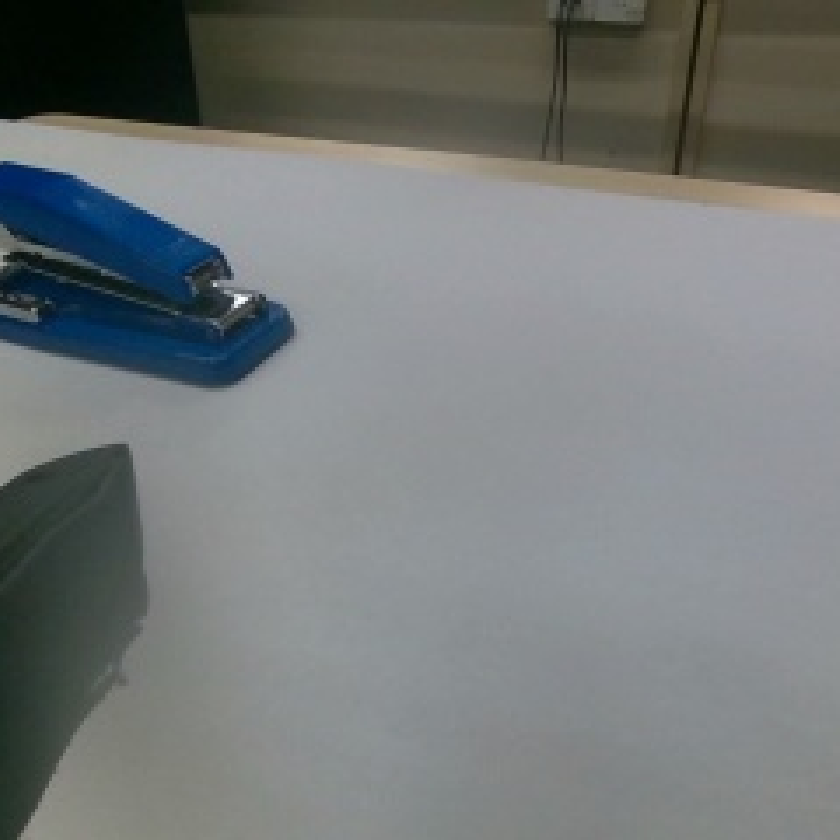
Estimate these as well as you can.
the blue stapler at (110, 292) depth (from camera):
0.28 m.
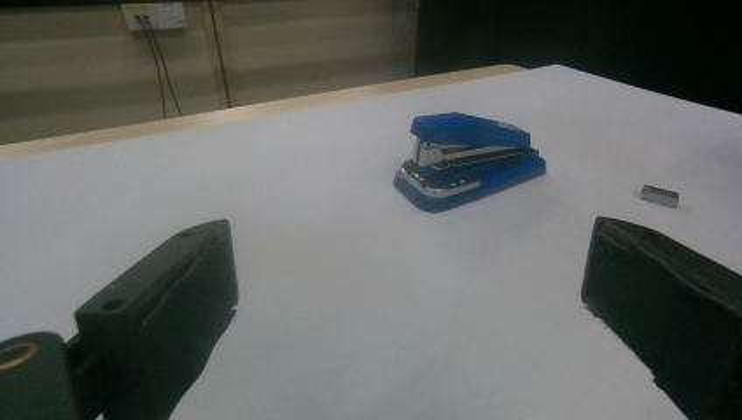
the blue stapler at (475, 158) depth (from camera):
0.30 m.
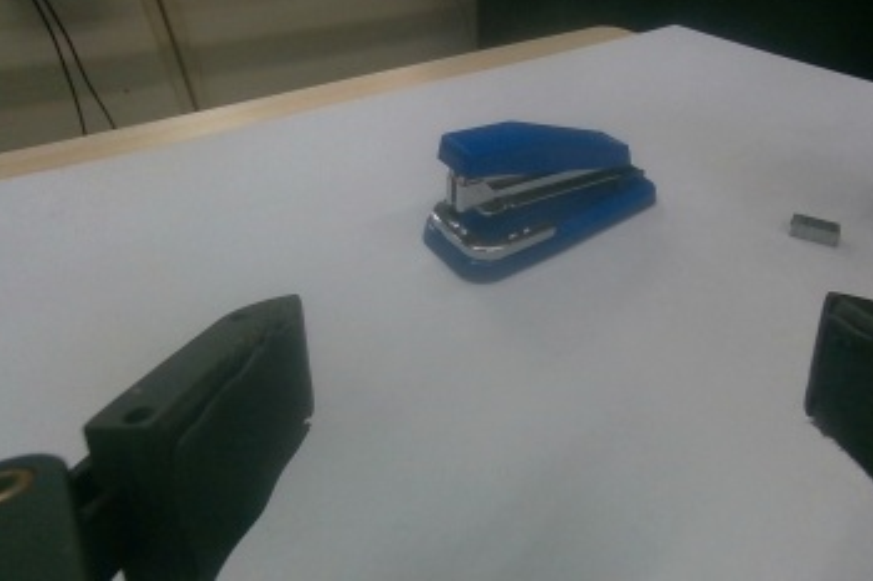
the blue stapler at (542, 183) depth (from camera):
0.28 m.
